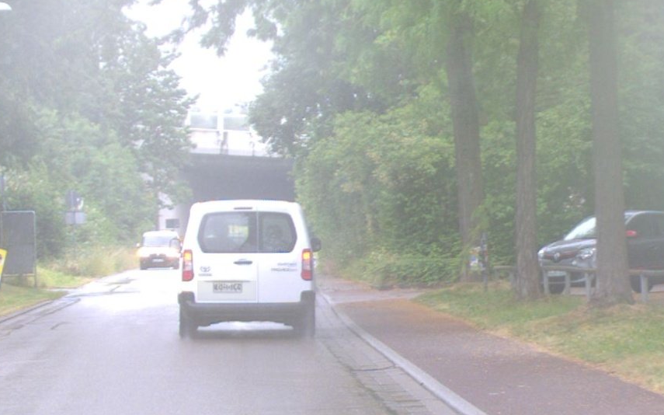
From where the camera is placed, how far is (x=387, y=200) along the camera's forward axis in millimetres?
69715

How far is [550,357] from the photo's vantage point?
88.8ft

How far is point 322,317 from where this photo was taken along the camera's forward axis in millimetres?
33979

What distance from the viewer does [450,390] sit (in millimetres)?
23423

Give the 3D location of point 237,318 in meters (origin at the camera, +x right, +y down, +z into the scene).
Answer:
(-1.24, 1.43, 34.73)

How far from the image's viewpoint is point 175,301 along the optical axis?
111 ft

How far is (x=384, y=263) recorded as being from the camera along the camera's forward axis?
220 feet

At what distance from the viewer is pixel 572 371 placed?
80.9 feet

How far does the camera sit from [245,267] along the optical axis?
33938mm

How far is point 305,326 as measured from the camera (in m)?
34.3

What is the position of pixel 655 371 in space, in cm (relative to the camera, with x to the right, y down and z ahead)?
(275, 139, 2255)
